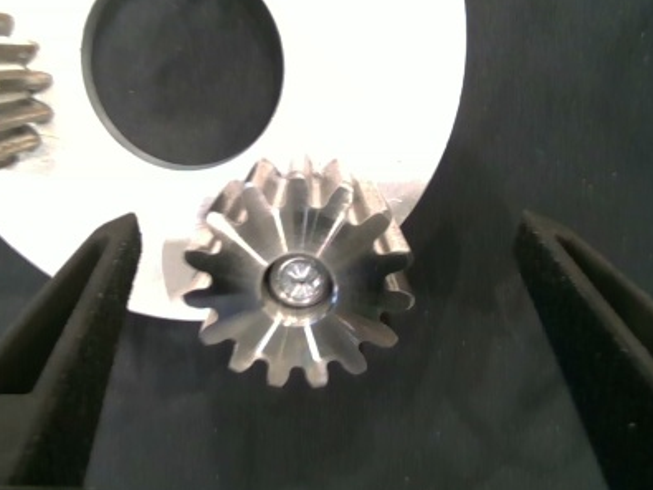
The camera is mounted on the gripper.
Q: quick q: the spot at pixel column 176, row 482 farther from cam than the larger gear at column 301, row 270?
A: Yep
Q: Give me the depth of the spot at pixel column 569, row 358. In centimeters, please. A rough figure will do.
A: 11 cm
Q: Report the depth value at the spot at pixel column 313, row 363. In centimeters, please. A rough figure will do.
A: 12 cm
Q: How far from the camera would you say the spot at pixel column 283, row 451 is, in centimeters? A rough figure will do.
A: 18 cm
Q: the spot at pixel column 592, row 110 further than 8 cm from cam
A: Yep
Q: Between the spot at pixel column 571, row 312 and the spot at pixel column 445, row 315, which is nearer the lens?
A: The spot at pixel column 571, row 312
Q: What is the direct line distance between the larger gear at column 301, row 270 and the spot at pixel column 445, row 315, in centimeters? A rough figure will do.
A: 7 cm
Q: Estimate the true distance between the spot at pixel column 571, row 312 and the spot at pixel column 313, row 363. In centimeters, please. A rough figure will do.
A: 5 cm
